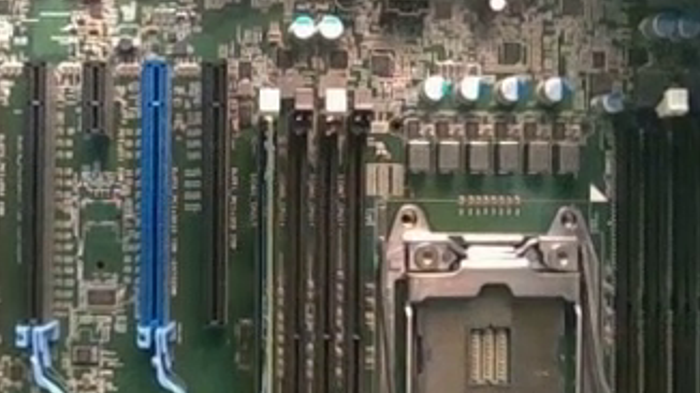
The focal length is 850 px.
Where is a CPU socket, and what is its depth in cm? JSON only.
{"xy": [490, 338], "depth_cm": 29.4}
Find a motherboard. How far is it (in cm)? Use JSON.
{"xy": [190, 215], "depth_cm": 29.7}
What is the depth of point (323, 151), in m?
0.295
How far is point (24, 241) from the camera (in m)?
0.293
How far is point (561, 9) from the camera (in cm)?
29.9
